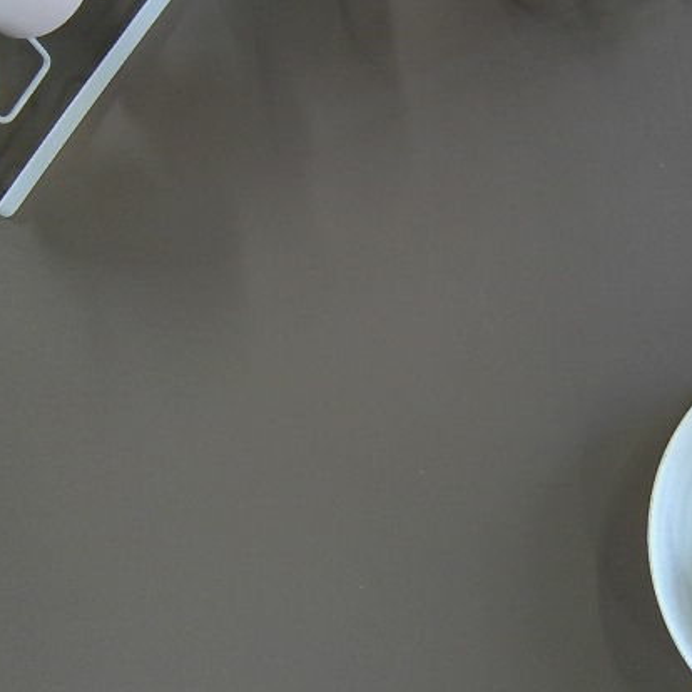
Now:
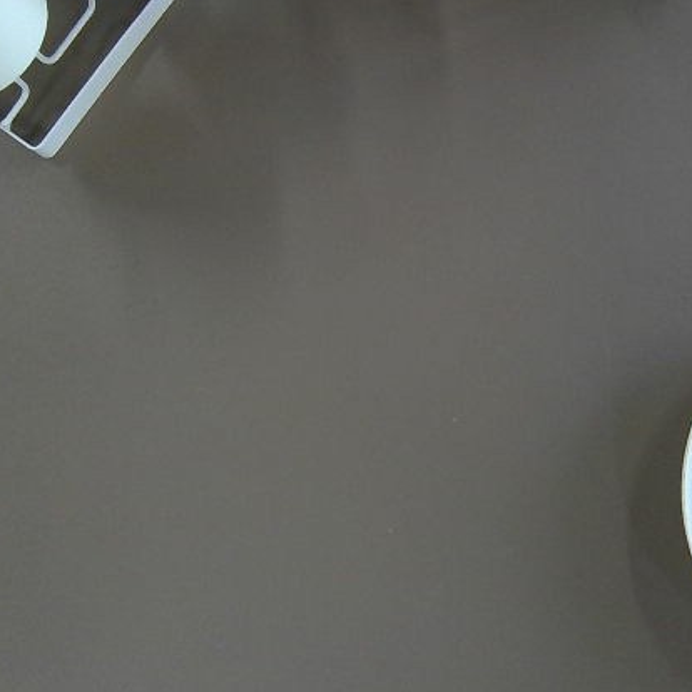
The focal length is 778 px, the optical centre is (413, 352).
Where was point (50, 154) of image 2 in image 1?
[10, 213]
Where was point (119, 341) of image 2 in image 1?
[82, 399]
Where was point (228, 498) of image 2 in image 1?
[195, 556]
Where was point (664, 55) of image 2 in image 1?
[621, 99]
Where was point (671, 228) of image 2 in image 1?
[632, 272]
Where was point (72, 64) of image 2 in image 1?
[31, 119]
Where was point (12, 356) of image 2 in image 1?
out of view
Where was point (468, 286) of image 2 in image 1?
[432, 336]
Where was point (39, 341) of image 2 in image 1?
[2, 401]
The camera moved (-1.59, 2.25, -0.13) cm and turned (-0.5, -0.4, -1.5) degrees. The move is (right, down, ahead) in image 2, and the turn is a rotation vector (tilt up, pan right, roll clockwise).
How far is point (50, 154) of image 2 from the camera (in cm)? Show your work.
Match in image 1: (10, 213)
Lens distortion: small
With the camera's turn undone = (10, 213) rotated by (0.5, 0.4, 1.5) degrees = (20, 196)
Parallax in y = 196 − 154 = 42 px
Pixels from centre = 196 − 352 = -156 px
Depth = (focal length × move down − pixels from centre × move ahead) ÷ parallax = (778 × 2.25 − (-156) × (-0.13)) ÷ 42 = (1750.5 − 20.28) ÷ 42 = 1730.22 ÷ 42 = 41.2 cm
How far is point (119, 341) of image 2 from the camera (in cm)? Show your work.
Match in image 1: (82, 399)
Lens distortion: small
With the camera's turn undone = (82, 399) rotated by (0.5, 0.4, 1.5) degrees = (88, 383)
Parallax in y = 383 − 341 = 42 px
Pixels from centre = 383 − 352 = 31 px
Depth = (focal length × move down − pixels from centre × move ahead) ÷ parallax = (778 × 2.25 − 31 × (-0.13)) ÷ 42 = (1750.5 − (-4.03)) ÷ 42 = 1754.53 ÷ 42 = 41.8 cm
